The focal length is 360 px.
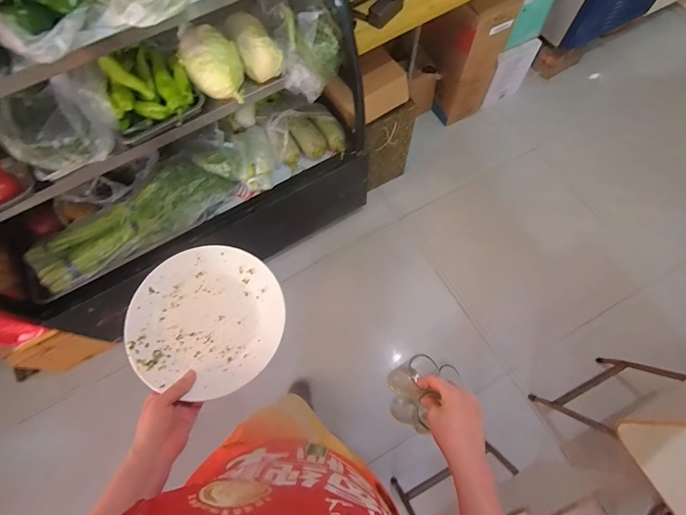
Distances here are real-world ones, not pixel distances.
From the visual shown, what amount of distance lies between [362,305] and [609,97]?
1.856m

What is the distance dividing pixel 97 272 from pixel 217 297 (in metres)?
0.764

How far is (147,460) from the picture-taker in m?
0.473

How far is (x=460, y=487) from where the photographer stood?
451mm

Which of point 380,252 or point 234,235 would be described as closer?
point 234,235

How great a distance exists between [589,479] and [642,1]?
2320 millimetres

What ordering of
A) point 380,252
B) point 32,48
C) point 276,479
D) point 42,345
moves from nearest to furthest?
point 276,479, point 32,48, point 42,345, point 380,252

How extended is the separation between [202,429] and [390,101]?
1342 millimetres

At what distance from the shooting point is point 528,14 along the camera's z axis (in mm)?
1510

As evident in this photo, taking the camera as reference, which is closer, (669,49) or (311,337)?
(311,337)

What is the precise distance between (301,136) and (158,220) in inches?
22.20

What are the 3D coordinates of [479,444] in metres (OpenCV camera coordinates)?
(0.180, 0.247, 0.476)

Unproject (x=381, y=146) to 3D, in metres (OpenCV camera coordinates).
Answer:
(0.153, -0.447, 1.452)

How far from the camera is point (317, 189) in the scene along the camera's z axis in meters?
1.344

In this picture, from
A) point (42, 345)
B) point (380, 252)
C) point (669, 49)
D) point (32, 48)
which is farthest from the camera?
point (669, 49)

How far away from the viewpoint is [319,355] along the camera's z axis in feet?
4.769

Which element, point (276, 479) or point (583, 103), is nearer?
point (276, 479)

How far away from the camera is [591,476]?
4.384ft

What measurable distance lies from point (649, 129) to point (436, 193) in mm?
1365

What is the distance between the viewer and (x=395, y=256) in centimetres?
167.6

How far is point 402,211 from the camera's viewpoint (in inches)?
67.21

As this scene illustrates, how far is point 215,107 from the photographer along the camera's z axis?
1.062 m

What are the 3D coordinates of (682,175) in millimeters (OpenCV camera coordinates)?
(1800, -435, 1917)
